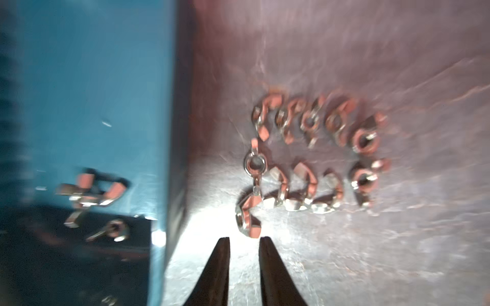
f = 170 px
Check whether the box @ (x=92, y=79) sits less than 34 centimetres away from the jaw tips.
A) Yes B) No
A
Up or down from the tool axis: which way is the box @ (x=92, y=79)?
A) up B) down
A
